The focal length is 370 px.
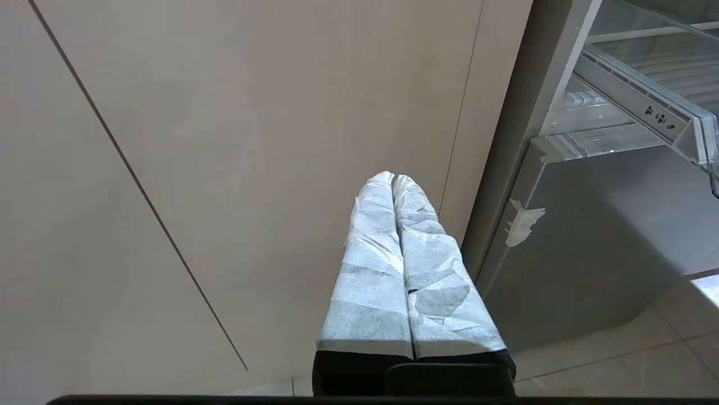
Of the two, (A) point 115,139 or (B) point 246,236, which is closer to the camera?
(A) point 115,139

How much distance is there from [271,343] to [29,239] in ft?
1.885

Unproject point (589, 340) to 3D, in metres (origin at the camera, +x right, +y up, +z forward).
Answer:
(0.689, -0.403, 1.091)

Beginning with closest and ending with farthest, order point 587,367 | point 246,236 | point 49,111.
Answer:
point 49,111 < point 246,236 < point 587,367

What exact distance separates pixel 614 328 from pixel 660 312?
184 mm

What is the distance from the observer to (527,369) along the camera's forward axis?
1.035 meters

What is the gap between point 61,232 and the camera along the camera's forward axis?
0.566m

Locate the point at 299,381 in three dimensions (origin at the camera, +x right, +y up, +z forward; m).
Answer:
(-0.188, -0.539, 1.126)

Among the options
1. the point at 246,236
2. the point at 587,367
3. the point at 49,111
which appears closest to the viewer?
the point at 49,111

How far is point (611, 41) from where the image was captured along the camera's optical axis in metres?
0.560

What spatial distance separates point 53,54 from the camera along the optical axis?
0.404 meters

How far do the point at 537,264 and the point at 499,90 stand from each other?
0.400 m

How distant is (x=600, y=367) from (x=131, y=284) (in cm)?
122.1

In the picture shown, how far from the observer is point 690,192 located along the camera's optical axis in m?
0.701

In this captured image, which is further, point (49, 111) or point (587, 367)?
point (587, 367)

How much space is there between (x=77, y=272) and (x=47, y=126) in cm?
29.8

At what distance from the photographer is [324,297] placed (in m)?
0.853

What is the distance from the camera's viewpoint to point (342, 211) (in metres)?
0.669

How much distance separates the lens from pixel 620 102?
1.627 feet

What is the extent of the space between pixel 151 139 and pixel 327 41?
0.888 feet

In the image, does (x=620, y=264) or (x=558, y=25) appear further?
(x=620, y=264)

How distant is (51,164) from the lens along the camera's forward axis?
489 mm

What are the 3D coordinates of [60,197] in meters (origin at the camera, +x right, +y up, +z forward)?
(-0.434, 0.013, 0.525)
